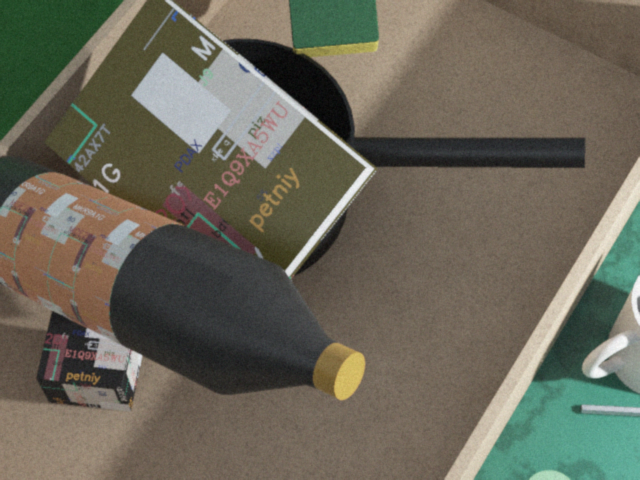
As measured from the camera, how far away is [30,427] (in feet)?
3.086

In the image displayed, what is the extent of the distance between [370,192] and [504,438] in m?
0.226

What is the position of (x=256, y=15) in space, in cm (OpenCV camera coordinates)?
(-5.5, -19.5, 111.3)

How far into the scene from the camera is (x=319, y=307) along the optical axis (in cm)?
98.5

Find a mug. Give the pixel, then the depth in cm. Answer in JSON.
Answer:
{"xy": [623, 342], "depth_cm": 89.4}

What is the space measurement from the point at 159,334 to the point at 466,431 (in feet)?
0.891

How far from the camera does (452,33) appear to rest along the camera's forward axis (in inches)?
43.47

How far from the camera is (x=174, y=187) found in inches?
34.51

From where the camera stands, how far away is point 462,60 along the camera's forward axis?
109.1 centimetres

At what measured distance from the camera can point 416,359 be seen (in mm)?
965

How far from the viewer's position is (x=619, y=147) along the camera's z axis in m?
1.051

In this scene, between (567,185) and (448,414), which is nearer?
(448,414)

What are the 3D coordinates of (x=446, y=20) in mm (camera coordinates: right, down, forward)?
(110, -190, 1110)

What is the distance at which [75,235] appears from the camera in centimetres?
82.6

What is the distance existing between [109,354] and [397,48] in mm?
375

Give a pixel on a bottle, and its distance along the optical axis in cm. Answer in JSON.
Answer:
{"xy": [163, 288], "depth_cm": 78.1}

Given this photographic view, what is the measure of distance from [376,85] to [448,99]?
0.202 ft

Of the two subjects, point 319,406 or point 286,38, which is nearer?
point 319,406

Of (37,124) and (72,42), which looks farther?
(72,42)
